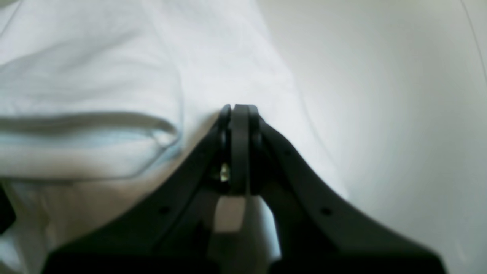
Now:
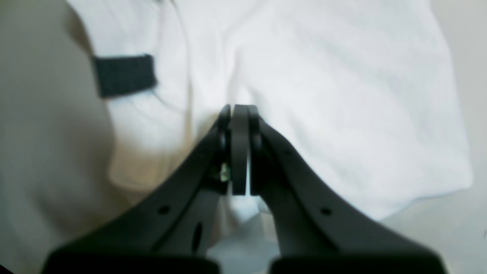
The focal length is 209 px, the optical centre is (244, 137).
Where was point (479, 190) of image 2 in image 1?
[358, 200]
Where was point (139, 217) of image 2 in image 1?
on the gripper
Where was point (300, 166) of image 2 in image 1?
on the gripper
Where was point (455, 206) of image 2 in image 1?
hidden
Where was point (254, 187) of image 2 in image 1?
on the gripper
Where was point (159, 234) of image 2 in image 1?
on the gripper
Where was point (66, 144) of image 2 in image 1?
out of view
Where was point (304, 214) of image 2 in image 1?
on the gripper
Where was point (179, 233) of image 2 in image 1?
on the gripper
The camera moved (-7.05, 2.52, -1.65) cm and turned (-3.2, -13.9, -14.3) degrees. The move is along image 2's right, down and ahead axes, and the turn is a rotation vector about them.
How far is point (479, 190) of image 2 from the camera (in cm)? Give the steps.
Same point in image 1: (358, 200)
Lens distortion: too large to triangulate
Depth ≈ 15.9 cm
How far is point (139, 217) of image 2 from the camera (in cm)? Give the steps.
Same point in image 1: it moves with the camera, so can't triangulate
Depth ≈ 5.5 cm
